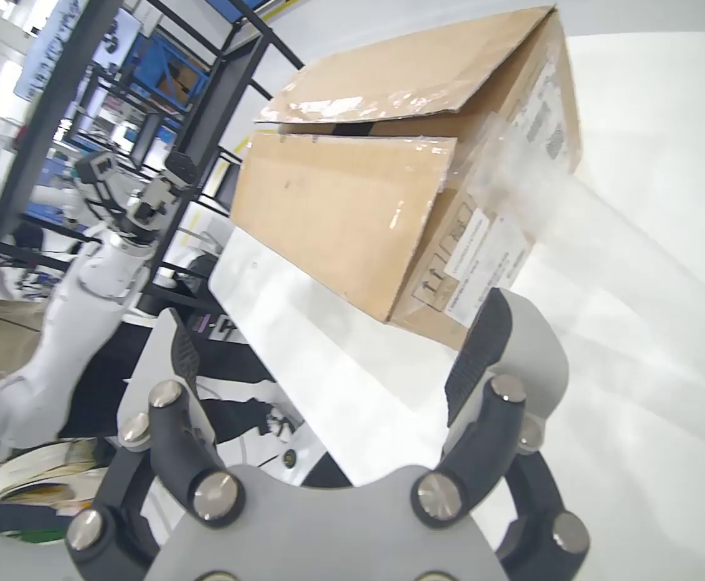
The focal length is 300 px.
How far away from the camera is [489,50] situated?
0.614 ft

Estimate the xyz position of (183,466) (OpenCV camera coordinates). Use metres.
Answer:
(-0.035, 0.037, 0.061)

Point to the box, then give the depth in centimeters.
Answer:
[339, 197], 24.5 centimeters

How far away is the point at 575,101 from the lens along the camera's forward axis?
24.5 cm

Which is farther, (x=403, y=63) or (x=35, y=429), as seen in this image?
(x=35, y=429)

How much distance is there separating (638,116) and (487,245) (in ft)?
0.677

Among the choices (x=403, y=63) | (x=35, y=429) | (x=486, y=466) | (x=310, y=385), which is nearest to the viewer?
(x=486, y=466)

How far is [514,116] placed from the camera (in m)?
0.202

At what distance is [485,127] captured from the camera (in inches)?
7.57

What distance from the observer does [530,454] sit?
0.077 m

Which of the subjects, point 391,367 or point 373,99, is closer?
point 373,99

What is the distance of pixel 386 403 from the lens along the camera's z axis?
0.369m

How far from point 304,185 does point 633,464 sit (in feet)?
1.151

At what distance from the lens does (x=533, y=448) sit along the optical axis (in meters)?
0.075

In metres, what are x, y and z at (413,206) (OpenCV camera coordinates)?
(0.038, -0.051, 0.192)

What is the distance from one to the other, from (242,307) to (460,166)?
21.66 inches

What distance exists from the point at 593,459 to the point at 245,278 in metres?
0.626

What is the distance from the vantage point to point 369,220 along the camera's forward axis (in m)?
0.220
